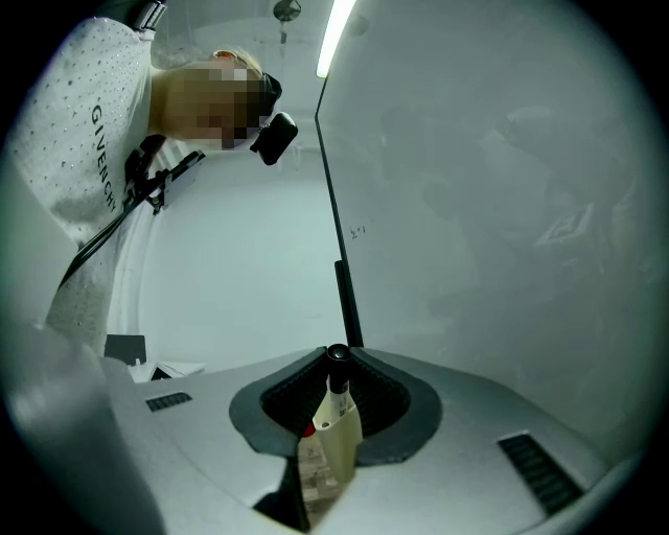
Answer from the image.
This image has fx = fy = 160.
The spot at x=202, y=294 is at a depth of 52.1 in.
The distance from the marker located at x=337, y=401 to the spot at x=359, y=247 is 7.8 in.
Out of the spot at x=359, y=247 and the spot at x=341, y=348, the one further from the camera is the spot at x=359, y=247.
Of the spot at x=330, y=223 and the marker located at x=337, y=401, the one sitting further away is the spot at x=330, y=223.
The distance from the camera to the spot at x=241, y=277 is 57.8 in.
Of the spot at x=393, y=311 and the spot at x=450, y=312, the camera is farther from the spot at x=393, y=311.
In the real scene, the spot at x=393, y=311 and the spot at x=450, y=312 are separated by 2.8 in, point to point.
